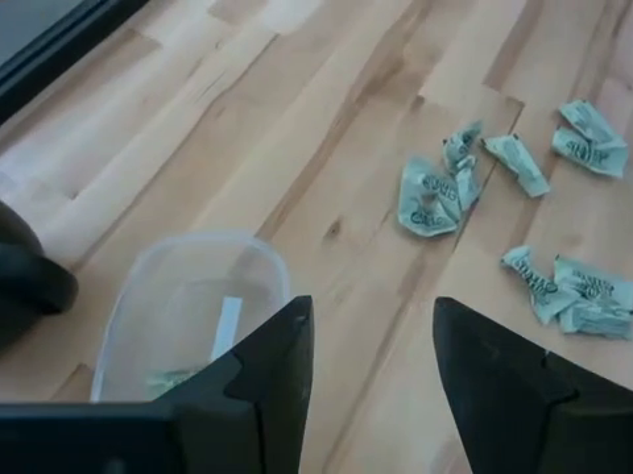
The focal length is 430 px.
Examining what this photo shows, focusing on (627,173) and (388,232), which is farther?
(627,173)

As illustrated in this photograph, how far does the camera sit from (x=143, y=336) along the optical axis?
0.921 feet

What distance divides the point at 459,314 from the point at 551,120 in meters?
0.344

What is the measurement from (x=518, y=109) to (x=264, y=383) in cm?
38.0

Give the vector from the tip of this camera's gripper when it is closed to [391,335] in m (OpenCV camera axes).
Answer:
(0.035, 0.046, 0.174)

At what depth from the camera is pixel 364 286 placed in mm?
297

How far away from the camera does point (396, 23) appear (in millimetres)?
412

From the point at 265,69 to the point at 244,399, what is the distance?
36.9cm

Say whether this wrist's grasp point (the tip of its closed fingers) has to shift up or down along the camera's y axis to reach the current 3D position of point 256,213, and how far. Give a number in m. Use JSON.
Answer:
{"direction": "up", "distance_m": 0.037}

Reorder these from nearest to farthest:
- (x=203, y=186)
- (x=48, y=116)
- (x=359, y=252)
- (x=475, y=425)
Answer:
(x=475, y=425)
(x=359, y=252)
(x=203, y=186)
(x=48, y=116)

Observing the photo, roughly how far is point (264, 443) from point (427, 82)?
375 millimetres

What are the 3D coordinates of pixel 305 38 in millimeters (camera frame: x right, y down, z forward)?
(-10, -185, 400)

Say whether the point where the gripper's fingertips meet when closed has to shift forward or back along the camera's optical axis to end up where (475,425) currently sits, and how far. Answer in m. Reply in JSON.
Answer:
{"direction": "back", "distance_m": 0.029}

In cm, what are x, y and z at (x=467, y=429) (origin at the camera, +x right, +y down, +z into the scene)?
(3.0, 3.9, 8.4)

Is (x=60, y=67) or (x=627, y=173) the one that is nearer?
(x=627, y=173)

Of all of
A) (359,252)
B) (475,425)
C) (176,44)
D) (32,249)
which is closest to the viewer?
(475,425)

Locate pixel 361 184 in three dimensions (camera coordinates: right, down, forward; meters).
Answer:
(0.036, -0.041, 0.333)

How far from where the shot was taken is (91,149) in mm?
344

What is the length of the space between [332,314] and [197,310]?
91 mm

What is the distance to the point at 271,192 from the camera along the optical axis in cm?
32.9

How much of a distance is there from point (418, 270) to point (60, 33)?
1.185ft

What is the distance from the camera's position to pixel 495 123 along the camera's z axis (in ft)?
1.184

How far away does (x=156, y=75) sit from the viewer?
37.8 centimetres

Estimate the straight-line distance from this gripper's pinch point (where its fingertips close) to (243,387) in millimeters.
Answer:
53

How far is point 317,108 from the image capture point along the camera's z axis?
1.196 feet

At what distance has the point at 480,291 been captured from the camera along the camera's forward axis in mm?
296
